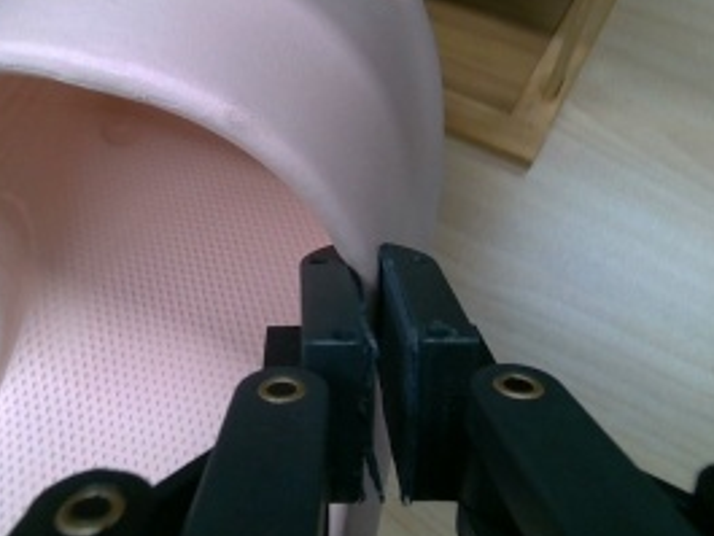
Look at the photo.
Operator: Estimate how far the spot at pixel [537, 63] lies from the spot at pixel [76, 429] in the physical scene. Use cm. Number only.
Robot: 27.9
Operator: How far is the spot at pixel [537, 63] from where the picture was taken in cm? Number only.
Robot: 31.4
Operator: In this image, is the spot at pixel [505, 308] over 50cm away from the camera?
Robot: no
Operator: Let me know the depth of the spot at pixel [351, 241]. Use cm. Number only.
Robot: 10.6
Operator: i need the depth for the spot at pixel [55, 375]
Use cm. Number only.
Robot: 16.8
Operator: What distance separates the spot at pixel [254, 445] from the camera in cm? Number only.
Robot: 6.1
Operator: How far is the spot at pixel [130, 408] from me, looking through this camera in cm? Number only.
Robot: 16.6
